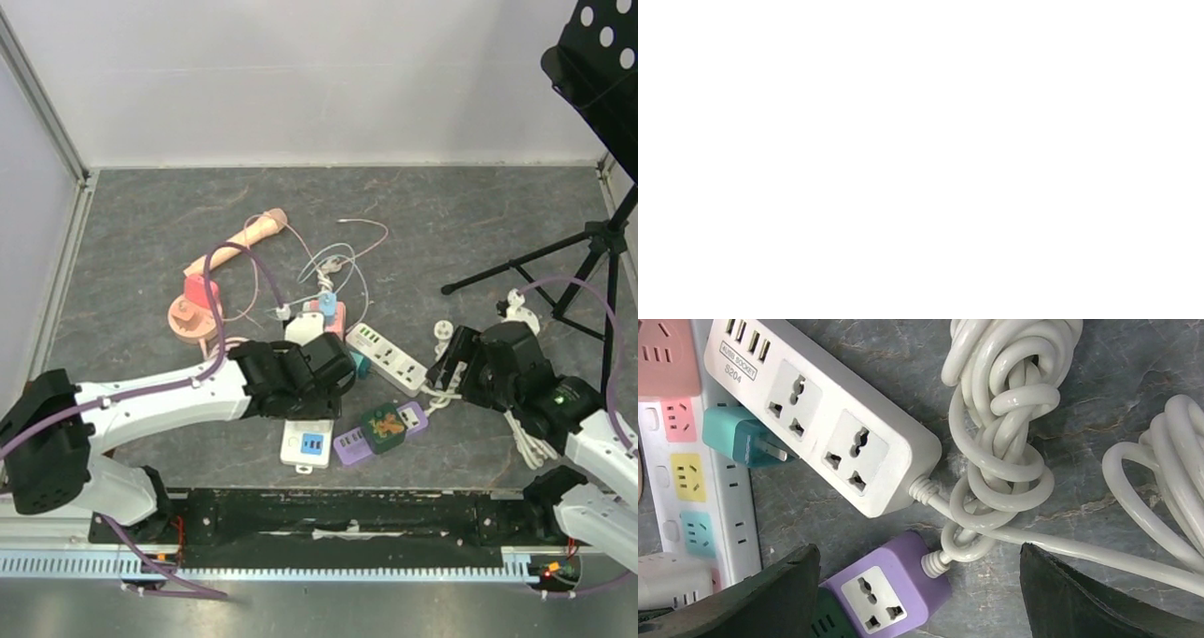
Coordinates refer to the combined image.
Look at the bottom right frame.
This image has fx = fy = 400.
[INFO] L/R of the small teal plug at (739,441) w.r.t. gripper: Left
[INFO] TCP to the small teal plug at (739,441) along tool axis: 99 mm
